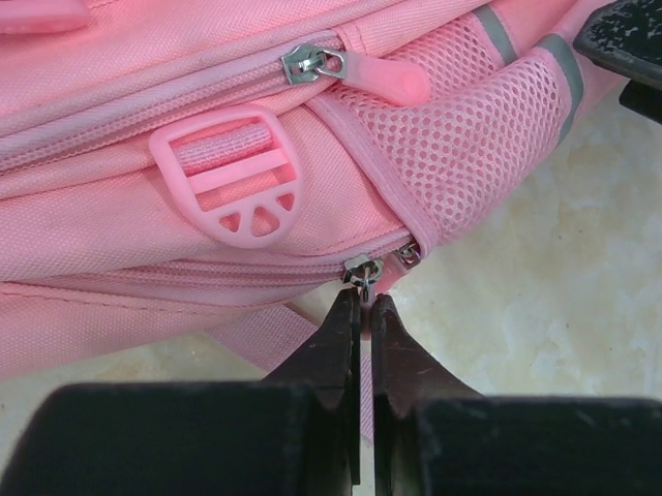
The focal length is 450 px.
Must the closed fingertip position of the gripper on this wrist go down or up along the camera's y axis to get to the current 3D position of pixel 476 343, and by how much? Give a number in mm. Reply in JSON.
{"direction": "down", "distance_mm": 23}

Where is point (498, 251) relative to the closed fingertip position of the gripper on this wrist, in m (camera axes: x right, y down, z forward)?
(0.066, -0.018, 0.055)

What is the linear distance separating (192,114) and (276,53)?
0.029m

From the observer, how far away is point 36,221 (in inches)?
4.74

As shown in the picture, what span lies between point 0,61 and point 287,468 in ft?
0.446

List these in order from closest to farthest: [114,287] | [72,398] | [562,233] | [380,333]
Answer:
[72,398] → [380,333] → [114,287] → [562,233]

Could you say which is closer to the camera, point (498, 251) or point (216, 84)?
point (216, 84)

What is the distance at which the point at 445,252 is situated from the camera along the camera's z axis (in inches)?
7.81

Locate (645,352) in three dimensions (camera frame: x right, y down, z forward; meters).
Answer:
(0.158, 0.053, 0.210)

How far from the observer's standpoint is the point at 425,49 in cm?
14.1

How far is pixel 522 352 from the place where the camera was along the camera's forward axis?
0.648 feet

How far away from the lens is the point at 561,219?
0.700 feet

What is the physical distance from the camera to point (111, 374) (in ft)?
0.546

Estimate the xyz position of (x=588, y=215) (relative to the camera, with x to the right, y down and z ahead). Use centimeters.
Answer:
(13.1, -1.7, 21.7)

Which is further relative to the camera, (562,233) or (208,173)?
(562,233)

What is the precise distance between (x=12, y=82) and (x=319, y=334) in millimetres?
101

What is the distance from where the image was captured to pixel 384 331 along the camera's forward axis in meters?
0.105

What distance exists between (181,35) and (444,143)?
0.080 meters

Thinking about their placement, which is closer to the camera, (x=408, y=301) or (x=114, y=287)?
(x=114, y=287)

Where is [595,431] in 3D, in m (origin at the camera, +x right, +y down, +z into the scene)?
(0.019, 0.013, 0.030)

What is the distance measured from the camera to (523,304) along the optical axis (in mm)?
202

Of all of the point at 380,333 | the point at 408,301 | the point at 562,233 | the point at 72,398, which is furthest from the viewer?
the point at 562,233

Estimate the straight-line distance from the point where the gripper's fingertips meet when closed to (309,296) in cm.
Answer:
3.3

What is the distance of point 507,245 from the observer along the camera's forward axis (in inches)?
8.07

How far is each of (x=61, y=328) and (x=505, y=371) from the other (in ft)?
0.559

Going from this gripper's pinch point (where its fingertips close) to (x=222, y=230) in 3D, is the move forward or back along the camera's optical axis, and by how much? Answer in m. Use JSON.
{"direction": "back", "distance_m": 0.024}

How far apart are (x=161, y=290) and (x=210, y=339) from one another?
0.040 m
